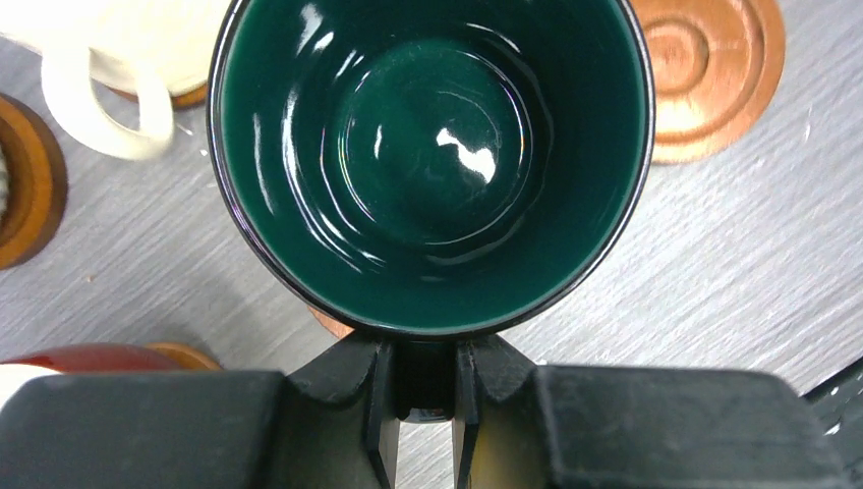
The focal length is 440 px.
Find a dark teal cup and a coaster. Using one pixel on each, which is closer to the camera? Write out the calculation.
Dark teal cup: at (429, 126), depth ≈ 13.4 cm
Coaster: at (27, 143), depth ≈ 25.0 cm
Depths: 13.4 < 25.0
Closer: dark teal cup
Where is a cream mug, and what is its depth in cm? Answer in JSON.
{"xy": [133, 45], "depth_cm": 18.9}
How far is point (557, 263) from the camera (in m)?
0.101
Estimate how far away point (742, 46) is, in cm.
22.2
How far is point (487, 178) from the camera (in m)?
0.136
